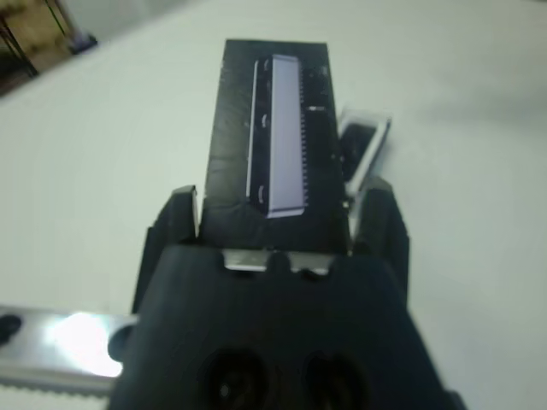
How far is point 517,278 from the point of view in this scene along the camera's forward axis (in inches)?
6.48

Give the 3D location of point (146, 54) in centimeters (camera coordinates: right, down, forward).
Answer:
(-21.2, -28.9, 47.7)

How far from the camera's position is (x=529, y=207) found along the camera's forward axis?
19.6 cm

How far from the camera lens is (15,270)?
8.47 inches

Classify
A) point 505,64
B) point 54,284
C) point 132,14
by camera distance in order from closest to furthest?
1. point 54,284
2. point 505,64
3. point 132,14

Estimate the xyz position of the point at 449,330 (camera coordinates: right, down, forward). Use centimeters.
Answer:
(11.6, 7.6, 15.2)

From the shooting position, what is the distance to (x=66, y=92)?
0.42m

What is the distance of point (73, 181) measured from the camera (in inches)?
11.01

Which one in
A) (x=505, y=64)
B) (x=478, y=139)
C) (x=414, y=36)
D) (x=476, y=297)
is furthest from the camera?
(x=414, y=36)

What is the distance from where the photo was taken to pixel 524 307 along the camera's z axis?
153 mm

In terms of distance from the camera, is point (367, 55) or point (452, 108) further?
point (367, 55)

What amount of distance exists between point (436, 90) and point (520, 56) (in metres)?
0.18

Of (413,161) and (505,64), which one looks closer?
(413,161)

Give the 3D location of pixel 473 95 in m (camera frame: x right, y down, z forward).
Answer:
(0.257, -0.133, 0.295)

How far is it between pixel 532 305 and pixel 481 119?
0.20m

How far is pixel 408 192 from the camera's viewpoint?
0.22 metres

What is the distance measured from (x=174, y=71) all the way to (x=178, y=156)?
0.22m

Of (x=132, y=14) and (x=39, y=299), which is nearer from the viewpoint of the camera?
(x=39, y=299)

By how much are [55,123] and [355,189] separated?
42.0 cm

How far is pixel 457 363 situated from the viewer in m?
0.14

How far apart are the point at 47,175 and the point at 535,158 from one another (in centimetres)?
50.8

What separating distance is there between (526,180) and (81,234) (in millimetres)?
399

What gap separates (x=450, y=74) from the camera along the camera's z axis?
1.077ft
